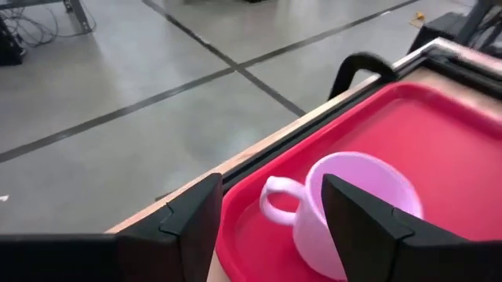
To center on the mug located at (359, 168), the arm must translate right.
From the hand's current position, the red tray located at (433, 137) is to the right.
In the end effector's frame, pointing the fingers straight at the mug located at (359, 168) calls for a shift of 8.5 centimeters right and 4.3 centimeters down.
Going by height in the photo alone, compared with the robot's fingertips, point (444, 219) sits lower.
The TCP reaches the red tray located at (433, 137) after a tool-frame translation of 26.3 centimeters right, 6.6 centimeters down and 26.7 centimeters forward.
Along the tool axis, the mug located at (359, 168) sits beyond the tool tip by 10.8 centimeters.
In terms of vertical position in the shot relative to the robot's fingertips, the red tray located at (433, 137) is further up.
